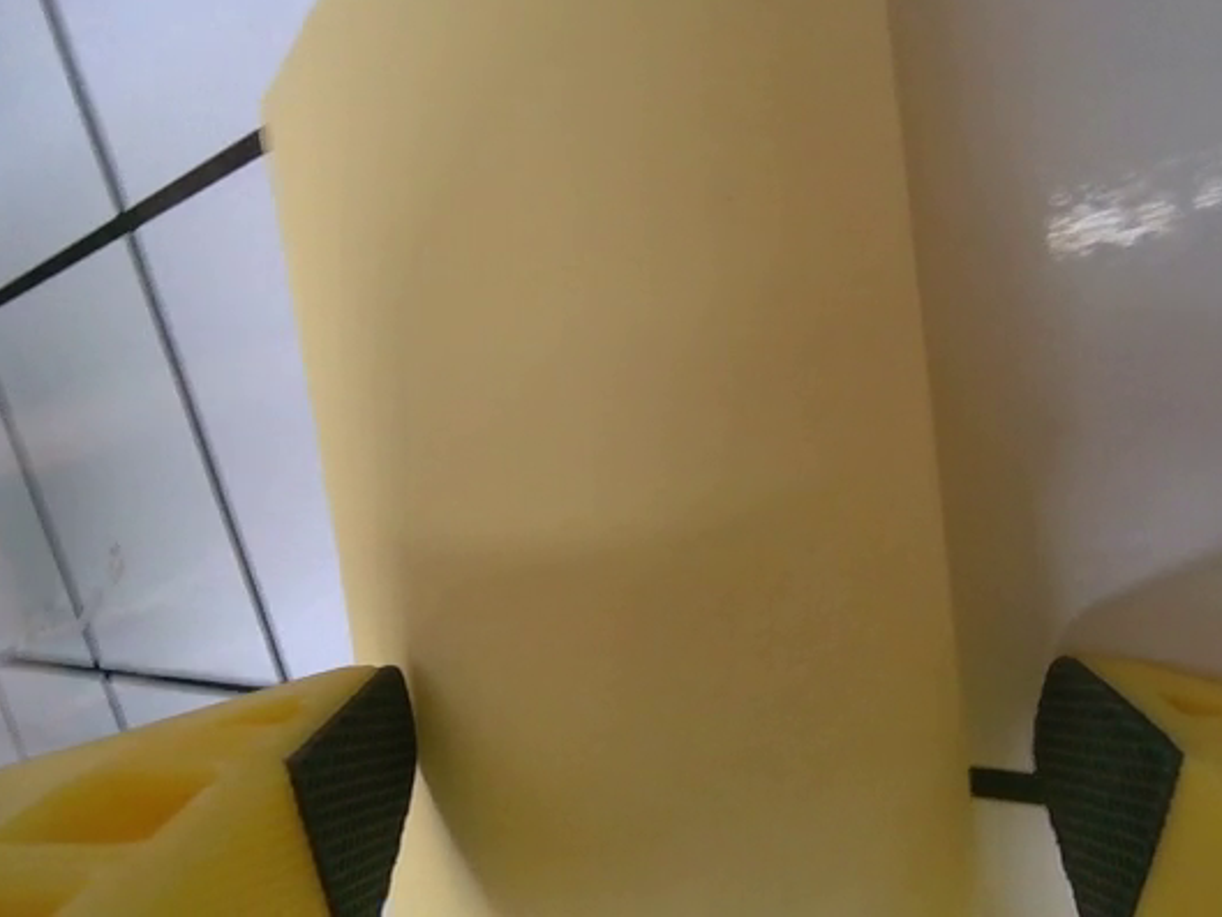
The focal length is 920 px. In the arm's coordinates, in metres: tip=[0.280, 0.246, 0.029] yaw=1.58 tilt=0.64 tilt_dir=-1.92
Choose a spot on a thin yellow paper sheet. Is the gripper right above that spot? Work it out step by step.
Thin yellow paper sheet: pixel (583, 118)
Spot straight below the gripper: (728, 709)
Error right in the picture: about -0.005 m
Error up in the picture: about 0.059 m
Picture right, in the arm's axes = (cos(yaw), sin(yaw)) = (cos(1.58), sin(1.58)) = (-0.009, 1.000)
Picture up, in the arm's axes = (-sin(yaw), cos(yaw)) = (-1.000, -0.009)
Move = error right * picture right + error up * picture up = -0.005 * (-0.009, 1.000) + 0.059 * (-1.000, -0.009) = (-0.059, -0.006) m
Goal = tip + move = (0.280, 0.246) + (-0.059, -0.006) = (0.221, 0.240) m
Length of the move = sqrt((-0.059)^2 + (-0.006)^2) = 0.059 m
Lined up (within 0.02 m)? 0.059 >= 0.02, so no
